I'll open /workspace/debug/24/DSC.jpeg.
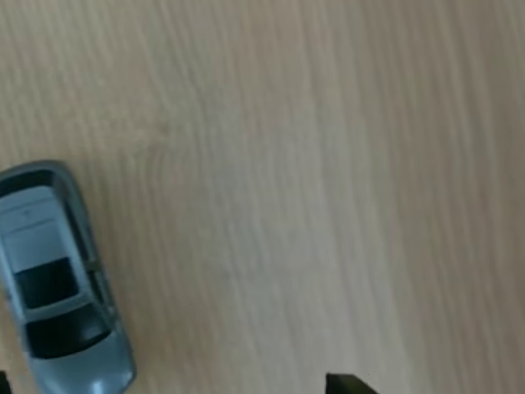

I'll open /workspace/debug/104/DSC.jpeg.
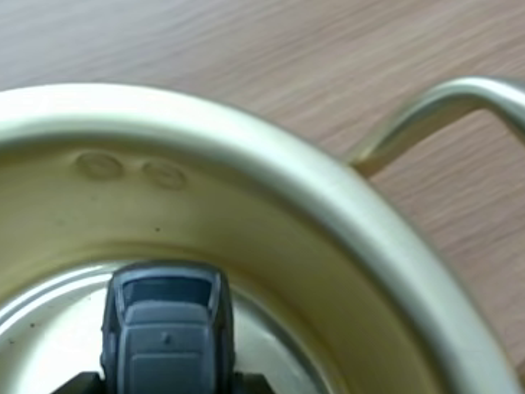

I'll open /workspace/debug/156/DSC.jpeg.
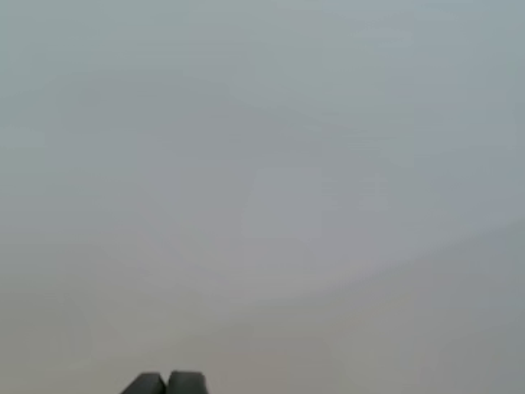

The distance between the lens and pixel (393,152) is 35 centimeters.
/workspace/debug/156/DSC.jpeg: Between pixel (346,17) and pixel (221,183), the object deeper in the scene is pixel (221,183).
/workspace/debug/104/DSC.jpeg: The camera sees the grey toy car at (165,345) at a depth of 10 centimeters.
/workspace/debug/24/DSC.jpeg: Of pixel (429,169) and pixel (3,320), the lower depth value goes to pixel (3,320).
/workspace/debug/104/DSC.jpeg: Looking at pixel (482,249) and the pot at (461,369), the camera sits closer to the pot at (461,369).
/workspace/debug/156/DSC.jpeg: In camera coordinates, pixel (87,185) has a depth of 40 centimeters.
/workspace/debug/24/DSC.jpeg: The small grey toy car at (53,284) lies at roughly 13 centimeters from the camera.
